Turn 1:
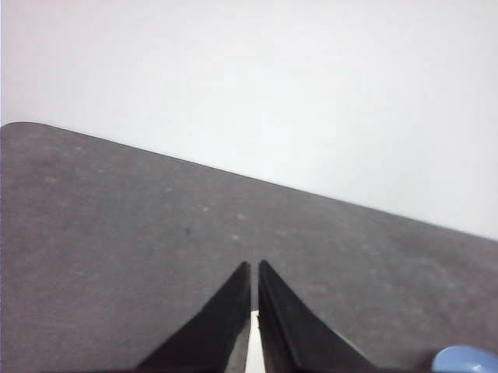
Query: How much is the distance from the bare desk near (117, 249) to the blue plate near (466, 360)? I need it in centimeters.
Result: 46.7 cm
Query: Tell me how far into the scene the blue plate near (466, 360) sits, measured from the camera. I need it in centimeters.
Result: 45.4 cm
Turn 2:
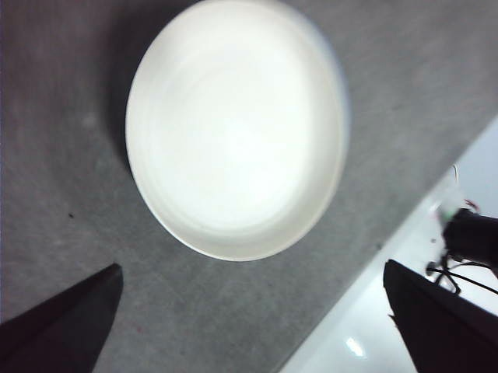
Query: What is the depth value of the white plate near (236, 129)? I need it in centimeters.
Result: 31.1 cm
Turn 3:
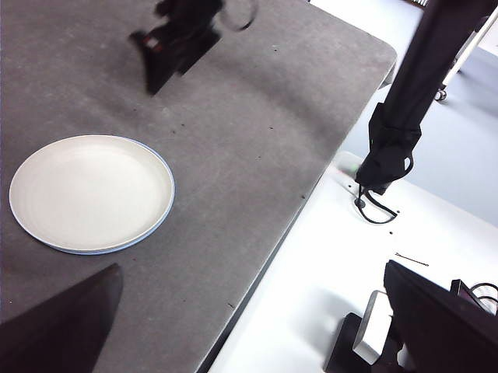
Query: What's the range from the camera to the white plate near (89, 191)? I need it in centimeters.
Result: 51.1 cm
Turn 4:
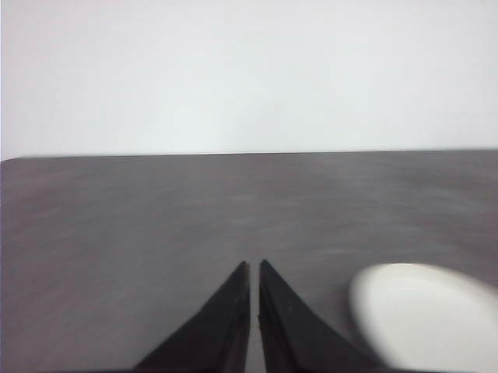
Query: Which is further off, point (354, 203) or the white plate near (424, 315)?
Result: point (354, 203)
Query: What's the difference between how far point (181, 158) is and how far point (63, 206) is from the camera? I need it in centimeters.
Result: 19.4 cm
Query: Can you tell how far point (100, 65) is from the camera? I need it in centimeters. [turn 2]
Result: 25.8 cm
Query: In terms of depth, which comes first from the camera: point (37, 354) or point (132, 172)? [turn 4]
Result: point (37, 354)
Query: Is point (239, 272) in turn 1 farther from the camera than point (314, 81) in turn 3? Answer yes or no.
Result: no
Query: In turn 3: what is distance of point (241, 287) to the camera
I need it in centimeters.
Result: 47.7 cm
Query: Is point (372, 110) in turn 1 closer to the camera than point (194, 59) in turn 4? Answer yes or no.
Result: no
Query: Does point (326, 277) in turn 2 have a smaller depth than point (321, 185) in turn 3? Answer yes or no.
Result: yes
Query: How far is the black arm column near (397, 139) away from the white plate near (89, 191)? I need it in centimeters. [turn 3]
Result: 45.5 cm
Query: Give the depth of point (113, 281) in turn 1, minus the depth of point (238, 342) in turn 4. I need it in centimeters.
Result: 30.4 cm
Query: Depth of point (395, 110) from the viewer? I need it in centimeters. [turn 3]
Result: 50.8 cm
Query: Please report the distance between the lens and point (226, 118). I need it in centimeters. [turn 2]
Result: 30.4 cm
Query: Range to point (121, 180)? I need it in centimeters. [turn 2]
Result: 27.6 cm
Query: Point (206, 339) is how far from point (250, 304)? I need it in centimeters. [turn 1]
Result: 3.6 cm
